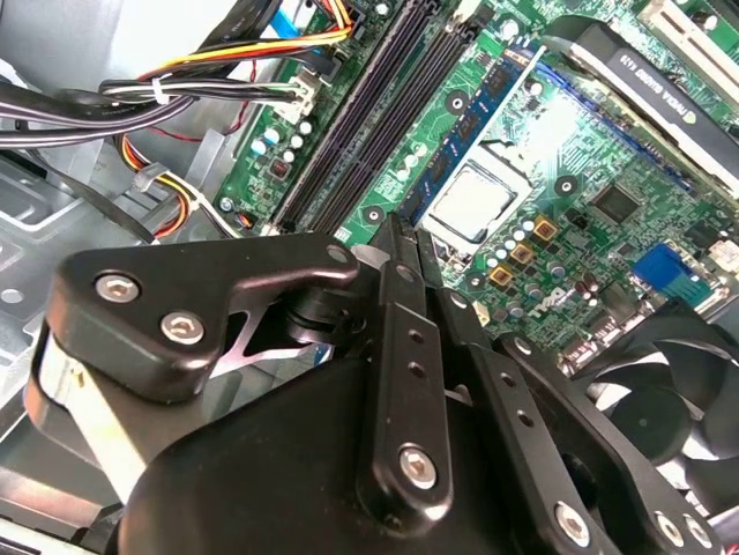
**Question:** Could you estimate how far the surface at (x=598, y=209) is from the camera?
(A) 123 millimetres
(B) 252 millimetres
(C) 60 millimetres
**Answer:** B

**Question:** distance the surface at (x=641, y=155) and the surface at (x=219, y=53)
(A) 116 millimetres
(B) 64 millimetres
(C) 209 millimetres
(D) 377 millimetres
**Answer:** C

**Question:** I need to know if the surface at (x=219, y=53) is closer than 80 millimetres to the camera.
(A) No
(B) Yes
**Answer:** A

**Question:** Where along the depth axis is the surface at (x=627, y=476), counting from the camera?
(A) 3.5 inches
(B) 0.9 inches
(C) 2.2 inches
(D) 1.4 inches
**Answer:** A

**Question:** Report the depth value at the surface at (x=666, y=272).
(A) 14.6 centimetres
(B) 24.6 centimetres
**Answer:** B

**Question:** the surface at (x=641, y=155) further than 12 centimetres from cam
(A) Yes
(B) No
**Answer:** A

